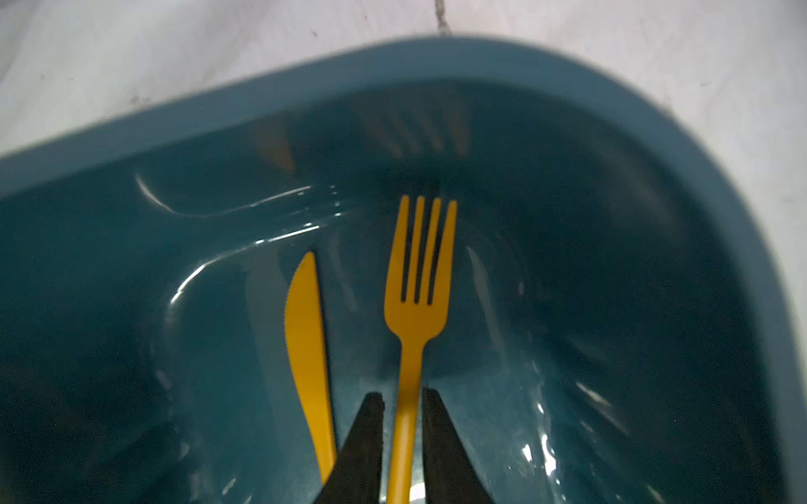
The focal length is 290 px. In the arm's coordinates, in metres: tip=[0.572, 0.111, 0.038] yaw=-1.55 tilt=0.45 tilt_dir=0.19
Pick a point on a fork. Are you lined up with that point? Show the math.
Fork: pixel (416, 319)
Spot straight below the gripper: (395, 398)
Error right in the picture ≈ 0.007 m
Error up in the picture ≈ 0.025 m
Picture right, in the arm's axes = (cos(yaw), sin(yaw)) = (cos(-1.55), sin(-1.55)) = (0.021, -1.000)
Picture up, in the arm's axes = (-sin(yaw), cos(yaw)) = (1.000, 0.021)
Move = error right · picture right + error up · picture up = 0.007 · (0.021, -1.000) + 0.025 · (1.000, 0.021) = (0.025, -0.006) m
Target = tip + move = (0.572, 0.111) + (0.025, -0.006) = (0.597, 0.105) m
Length of the move = √(0.025² + (-0.006)²) = 0.026 m
Lined up (within 0.02 m)? 0.026 ≥ 0.02, so no
